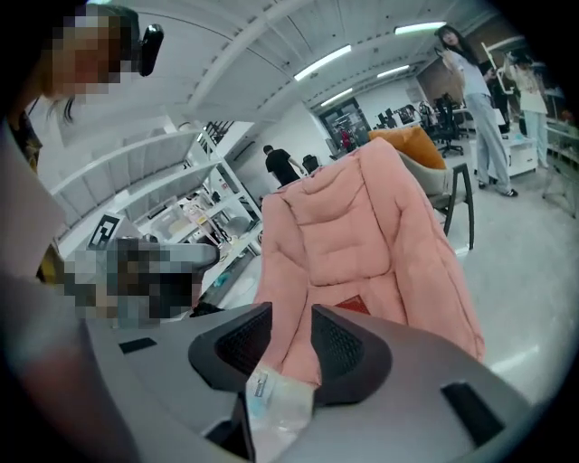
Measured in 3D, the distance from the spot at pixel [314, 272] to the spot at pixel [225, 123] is 197.6 inches.
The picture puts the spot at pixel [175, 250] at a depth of 5.2 inches.
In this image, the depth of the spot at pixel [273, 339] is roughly 14.4 inches.
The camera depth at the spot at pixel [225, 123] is 133.0 inches.
